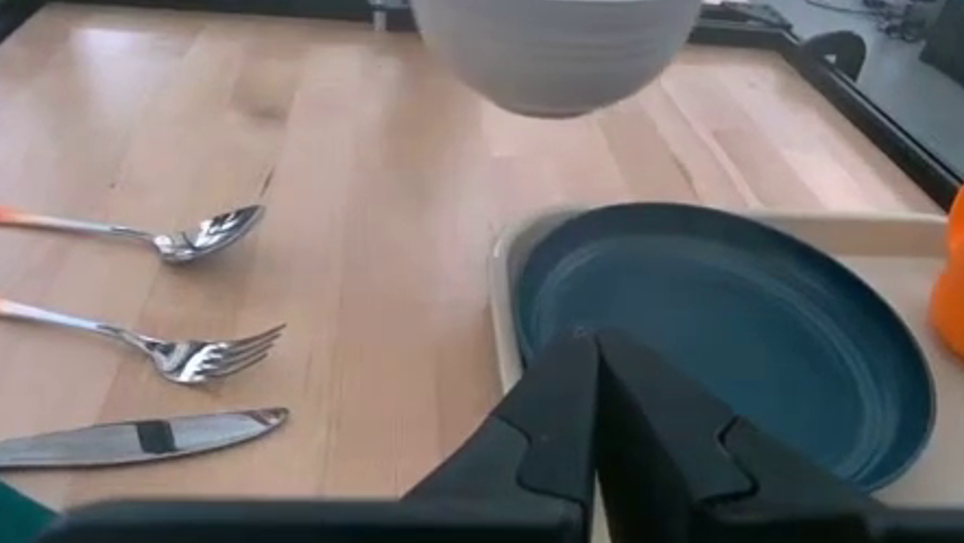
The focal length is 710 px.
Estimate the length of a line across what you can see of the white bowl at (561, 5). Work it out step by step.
Actual span: about 12.9 cm
Edges: (413, 13), (696, 13)
Span in the image = 696 - 413 = 283 px
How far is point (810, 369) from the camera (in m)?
0.346
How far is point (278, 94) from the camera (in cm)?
54.0
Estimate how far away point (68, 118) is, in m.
0.480
